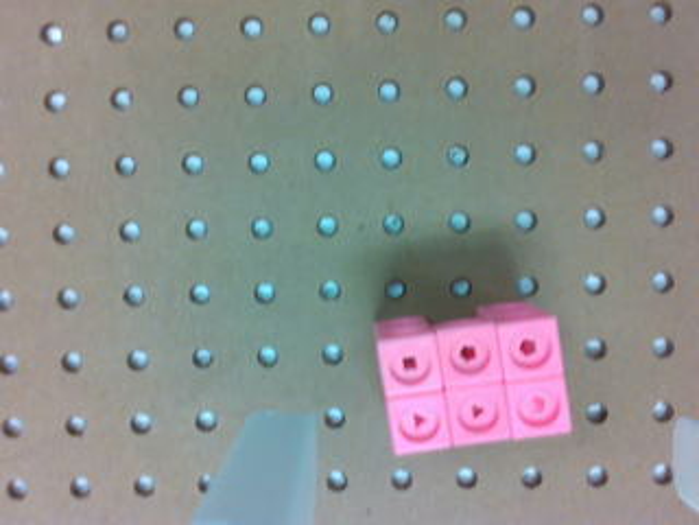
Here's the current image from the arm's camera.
How wide does the hand have to open to take the pink block at (x=418, y=421)? Give it in millimeters. Tell me briefly.
Answer: Around 18 mm, I'd say.
From this vantage point, how far off is the pink block at (x=418, y=421)? Give it in millimeters. Tell me briefly.
Answer: Close to 222 mm.
